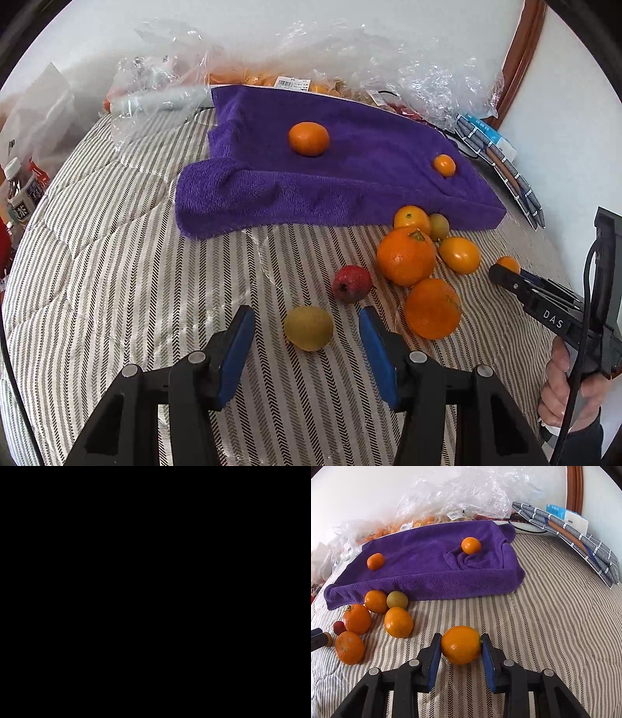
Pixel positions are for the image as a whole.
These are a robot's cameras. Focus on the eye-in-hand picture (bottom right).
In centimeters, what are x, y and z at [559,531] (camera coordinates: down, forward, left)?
(-13.9, 22.9, -20.8)

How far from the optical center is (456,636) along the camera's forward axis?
0.10 m

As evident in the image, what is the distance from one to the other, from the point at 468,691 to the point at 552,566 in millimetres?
231

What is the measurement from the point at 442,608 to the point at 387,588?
0.260 feet

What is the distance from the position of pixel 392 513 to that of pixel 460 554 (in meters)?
0.38

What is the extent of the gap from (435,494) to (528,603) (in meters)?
0.43

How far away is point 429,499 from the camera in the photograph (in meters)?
0.36

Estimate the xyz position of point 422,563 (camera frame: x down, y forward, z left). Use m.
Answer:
(-0.051, 0.226, 0.077)

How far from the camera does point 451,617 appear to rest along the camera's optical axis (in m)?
0.15

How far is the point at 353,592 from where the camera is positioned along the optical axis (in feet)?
0.53

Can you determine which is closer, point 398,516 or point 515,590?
point 515,590

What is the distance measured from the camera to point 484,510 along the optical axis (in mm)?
297

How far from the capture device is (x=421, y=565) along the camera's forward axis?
22.1cm

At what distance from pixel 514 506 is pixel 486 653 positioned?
0.38 meters

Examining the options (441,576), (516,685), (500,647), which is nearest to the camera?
(516,685)

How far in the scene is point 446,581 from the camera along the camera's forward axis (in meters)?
0.15

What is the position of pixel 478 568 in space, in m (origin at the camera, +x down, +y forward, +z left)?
(-0.034, 0.192, -0.016)

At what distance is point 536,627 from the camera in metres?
0.13

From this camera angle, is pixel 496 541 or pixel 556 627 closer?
pixel 556 627

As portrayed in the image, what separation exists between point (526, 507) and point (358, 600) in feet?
1.36

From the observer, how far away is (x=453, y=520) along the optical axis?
33.3cm

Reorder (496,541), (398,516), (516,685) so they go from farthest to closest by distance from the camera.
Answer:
1. (398,516)
2. (496,541)
3. (516,685)

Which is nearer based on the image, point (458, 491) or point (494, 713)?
point (494, 713)
